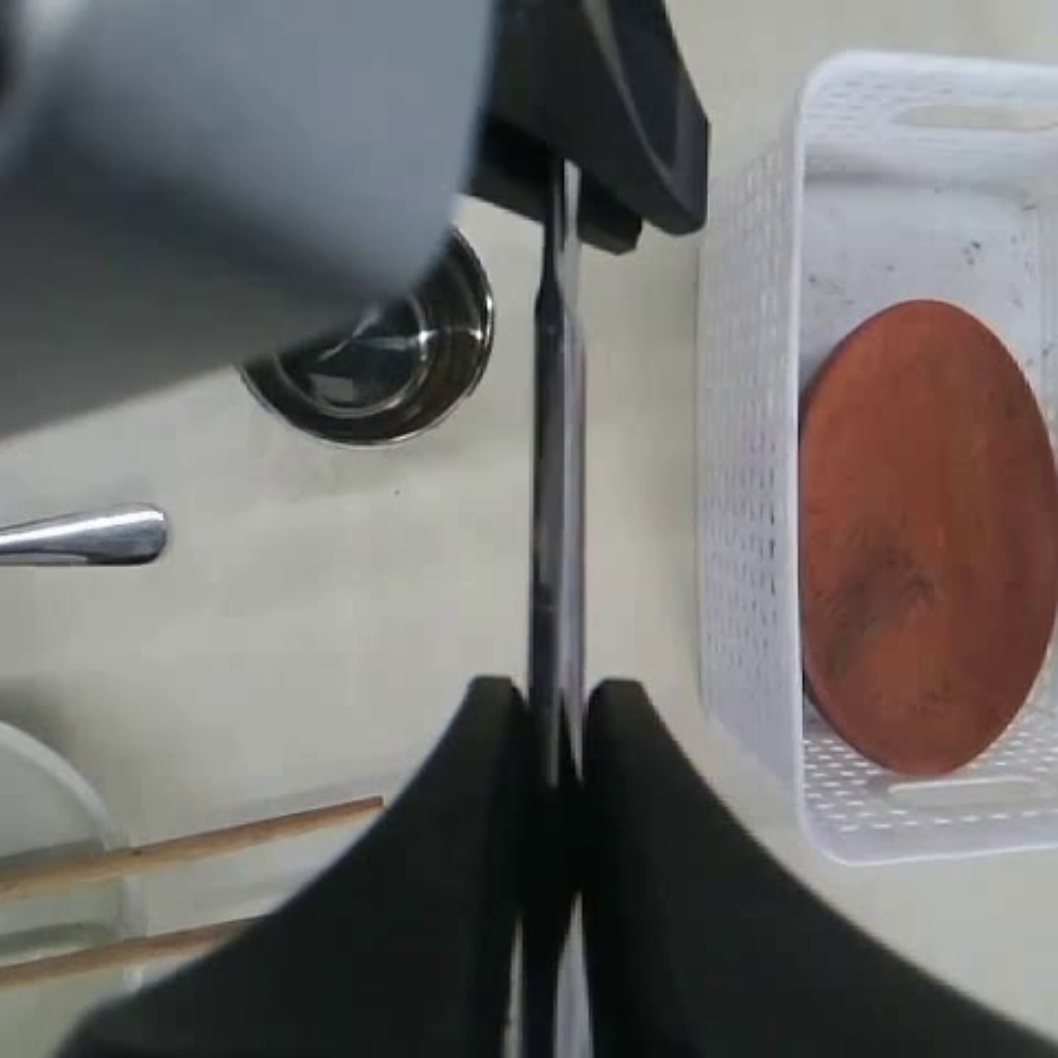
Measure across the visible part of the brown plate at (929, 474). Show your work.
Real size ≈ 14.7 cm
Opposite edges: (931, 303), (931, 772)
Size in pixels = 772 - 303 = 469 px
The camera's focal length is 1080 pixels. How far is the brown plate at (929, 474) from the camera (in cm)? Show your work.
Depth = focal length · real size / size in pixels = 1080 · 14.7 / 469 = 33.9 cm
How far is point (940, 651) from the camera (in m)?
0.352
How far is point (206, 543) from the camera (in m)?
0.339
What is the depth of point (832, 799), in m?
0.322
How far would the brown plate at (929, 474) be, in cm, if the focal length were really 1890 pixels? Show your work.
Depth = focal length · real size / size in pixels = 1890 · 14.7 / 469 = 59.2 cm
